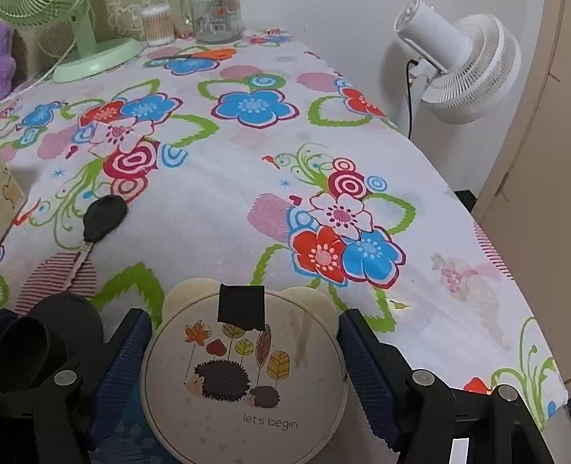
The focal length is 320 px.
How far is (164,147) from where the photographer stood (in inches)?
9.32

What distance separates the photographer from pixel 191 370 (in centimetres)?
9.9

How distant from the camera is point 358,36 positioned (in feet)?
2.068

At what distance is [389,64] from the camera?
27.59 inches

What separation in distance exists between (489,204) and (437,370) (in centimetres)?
126.1

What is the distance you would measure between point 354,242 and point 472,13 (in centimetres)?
88.6

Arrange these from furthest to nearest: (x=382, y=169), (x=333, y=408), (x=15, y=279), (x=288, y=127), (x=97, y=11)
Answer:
(x=97, y=11)
(x=288, y=127)
(x=382, y=169)
(x=15, y=279)
(x=333, y=408)

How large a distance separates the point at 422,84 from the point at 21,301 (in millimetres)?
740

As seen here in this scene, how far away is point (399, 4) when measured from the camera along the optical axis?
0.577 metres

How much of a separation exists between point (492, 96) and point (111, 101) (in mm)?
631

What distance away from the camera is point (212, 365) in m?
0.102

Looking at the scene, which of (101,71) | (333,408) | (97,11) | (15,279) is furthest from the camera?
(97,11)

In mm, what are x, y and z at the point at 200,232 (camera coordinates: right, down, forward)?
(-49, 0, 179)

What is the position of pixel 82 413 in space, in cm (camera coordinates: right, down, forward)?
(-4.9, 4.6, 5.7)

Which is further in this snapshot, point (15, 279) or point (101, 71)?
point (101, 71)

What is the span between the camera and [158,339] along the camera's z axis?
0.345 feet

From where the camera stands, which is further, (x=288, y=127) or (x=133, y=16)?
(x=133, y=16)

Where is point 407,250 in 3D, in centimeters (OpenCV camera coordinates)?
(7.2, 1.1, 17.7)

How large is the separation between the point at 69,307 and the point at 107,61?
450 mm

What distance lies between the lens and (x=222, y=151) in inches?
9.16

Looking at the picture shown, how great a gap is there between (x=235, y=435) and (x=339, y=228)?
0.127 metres

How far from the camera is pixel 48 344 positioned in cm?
9.8

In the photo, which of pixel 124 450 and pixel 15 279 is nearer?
pixel 124 450
